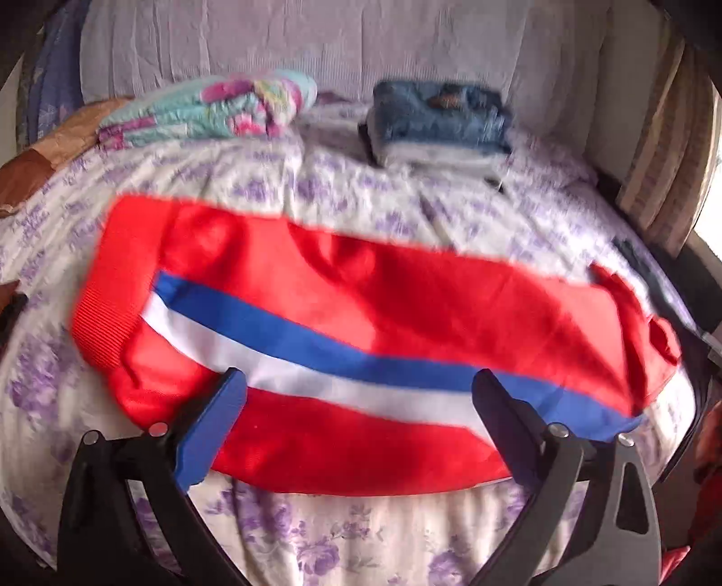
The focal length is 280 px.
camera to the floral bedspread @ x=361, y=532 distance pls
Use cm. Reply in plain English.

8.7 cm or so.

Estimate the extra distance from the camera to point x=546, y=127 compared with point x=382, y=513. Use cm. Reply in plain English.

Roughly 57.3 cm.

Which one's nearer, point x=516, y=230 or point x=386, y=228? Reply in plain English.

Point x=386, y=228 is closer to the camera.

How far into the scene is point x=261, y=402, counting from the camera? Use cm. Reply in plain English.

Depth: 10.9 cm.

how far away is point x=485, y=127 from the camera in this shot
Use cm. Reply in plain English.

That's 33.6 cm.

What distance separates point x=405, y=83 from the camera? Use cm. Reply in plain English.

I'd estimate 37.7 cm.

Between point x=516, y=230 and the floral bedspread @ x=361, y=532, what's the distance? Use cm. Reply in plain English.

36.8 cm

